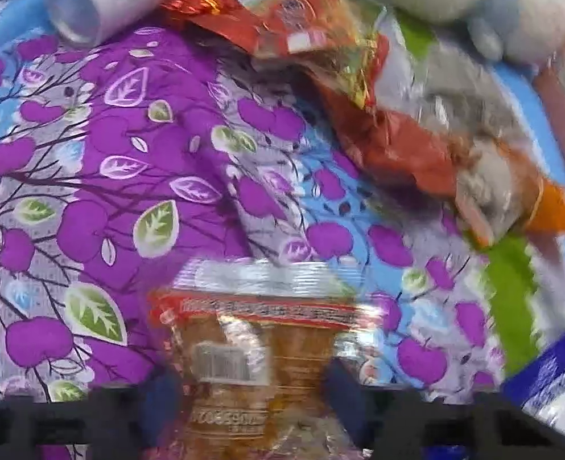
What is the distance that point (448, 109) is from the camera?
0.267 metres

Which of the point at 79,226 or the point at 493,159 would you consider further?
the point at 493,159

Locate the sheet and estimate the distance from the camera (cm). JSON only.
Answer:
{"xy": [28, 194], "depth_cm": 16.5}

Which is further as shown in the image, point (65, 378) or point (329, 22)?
point (329, 22)

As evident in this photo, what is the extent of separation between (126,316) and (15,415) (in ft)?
0.296

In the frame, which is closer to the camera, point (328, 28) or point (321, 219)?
point (321, 219)

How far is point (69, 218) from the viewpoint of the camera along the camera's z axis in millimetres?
167

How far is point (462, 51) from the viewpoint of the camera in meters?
0.352

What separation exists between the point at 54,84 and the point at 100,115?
47mm

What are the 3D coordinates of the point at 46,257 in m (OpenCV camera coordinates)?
(-0.099, 0.010, 0.160)

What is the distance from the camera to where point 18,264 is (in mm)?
154

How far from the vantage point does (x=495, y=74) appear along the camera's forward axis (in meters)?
0.345

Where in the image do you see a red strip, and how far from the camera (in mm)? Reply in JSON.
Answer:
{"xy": [256, 310], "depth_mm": 142}

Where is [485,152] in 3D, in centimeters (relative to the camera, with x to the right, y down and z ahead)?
(12.0, -4.8, 23.1)

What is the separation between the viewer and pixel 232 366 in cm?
13.2

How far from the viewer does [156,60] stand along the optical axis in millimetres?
218

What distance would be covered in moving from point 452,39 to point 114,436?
410 mm

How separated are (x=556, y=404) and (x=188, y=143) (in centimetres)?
21.2

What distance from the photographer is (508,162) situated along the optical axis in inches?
8.82
